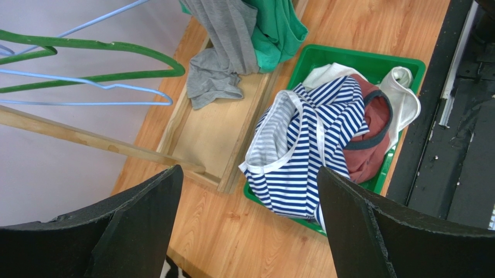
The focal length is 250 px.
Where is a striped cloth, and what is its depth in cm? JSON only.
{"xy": [310, 124], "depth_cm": 39.8}
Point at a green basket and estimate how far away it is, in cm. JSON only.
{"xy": [372, 64], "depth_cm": 52.6}
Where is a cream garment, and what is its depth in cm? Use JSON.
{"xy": [394, 85], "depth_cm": 45.7}
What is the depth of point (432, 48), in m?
0.524
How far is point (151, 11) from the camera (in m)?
0.717
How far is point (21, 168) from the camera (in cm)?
56.0
